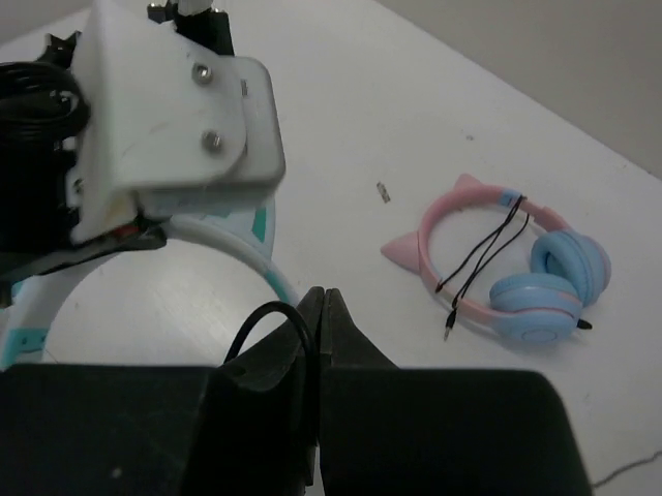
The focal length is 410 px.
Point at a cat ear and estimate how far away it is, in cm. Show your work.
Pixel: (400, 250)
Endpoints: (382, 254), (418, 252)
Size in pixels = sqrt((418 - 382)**2 + (254 - 252)**2) = 36 px
Actual size ~ 4.2 cm
Depth = focal length * actual size / size in pixels = 410 * 4.2 / 36 = 47.8 cm
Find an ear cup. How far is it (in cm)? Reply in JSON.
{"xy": [569, 255], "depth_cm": 41.9}
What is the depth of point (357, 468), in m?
0.029
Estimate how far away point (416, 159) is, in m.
0.548
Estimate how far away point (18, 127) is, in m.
0.126
